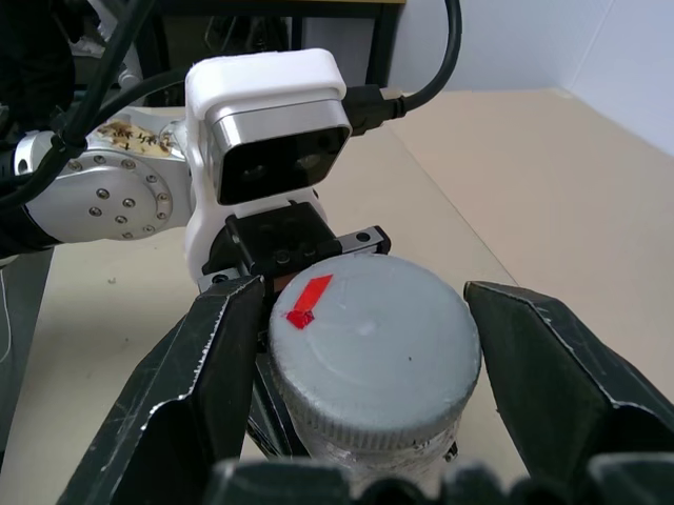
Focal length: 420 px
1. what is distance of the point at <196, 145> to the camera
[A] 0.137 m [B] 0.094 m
A
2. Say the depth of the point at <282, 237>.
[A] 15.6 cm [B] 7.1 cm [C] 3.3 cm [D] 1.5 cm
A
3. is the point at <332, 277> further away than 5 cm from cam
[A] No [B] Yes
B
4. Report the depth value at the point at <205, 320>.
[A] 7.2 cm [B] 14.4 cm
A
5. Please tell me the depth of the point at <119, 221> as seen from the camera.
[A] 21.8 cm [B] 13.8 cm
A
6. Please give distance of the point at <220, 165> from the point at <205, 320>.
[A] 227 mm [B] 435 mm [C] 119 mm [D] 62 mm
D
